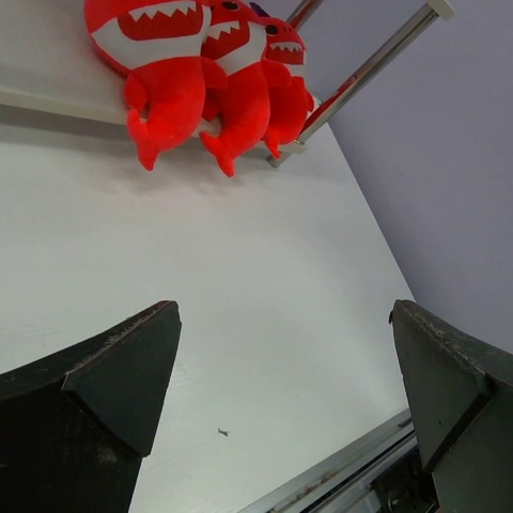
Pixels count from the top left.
From the hand's current position, the red monster near (151, 40) is to the left.
Only counting the approach direction, the red monster near (151, 40) is forward of the fingertip plane by 34.8 centimetres.
